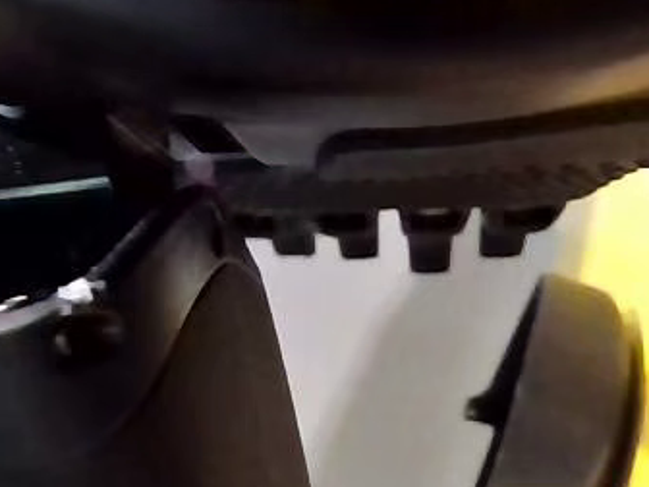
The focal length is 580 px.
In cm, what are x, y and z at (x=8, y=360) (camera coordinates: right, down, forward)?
(-2.4, 0.9, 4.5)

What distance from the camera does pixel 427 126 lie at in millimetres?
61

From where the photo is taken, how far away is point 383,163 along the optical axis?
0.067 metres

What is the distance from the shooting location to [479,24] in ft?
0.176

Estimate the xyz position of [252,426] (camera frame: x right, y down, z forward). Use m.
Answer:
(-0.009, 0.022, 0.070)

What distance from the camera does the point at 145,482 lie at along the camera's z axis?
0.052 m

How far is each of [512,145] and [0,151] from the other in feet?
0.180

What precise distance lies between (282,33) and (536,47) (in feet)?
0.075

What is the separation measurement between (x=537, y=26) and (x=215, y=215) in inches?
1.54

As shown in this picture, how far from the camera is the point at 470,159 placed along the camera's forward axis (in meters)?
0.068

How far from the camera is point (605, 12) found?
54 millimetres

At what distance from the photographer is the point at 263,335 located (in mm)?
76

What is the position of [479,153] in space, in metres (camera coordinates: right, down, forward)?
(0.018, -0.010, 0.067)

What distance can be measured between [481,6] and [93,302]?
4.3 centimetres

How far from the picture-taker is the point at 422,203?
0.249 ft

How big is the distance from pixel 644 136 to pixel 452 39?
28 millimetres

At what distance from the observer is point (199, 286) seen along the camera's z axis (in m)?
0.062

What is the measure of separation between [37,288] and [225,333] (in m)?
0.020
